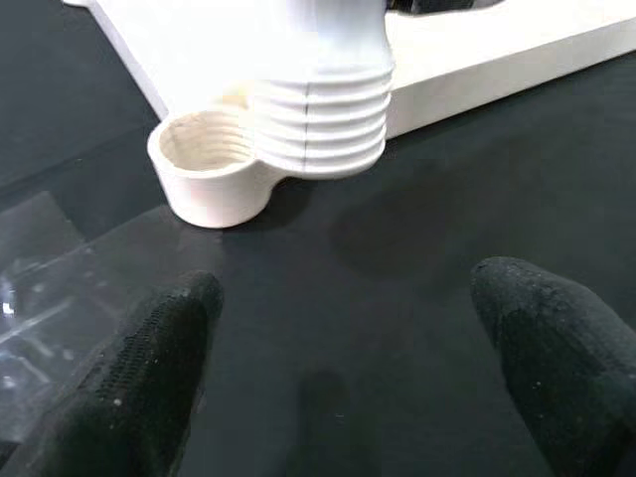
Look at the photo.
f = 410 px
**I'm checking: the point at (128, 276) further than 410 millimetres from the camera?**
no

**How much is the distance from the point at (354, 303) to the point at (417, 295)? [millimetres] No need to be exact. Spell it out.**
twenty-nine millimetres

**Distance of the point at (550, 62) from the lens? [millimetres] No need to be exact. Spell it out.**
two hundred seventy-seven millimetres

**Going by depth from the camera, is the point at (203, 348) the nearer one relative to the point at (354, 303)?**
yes

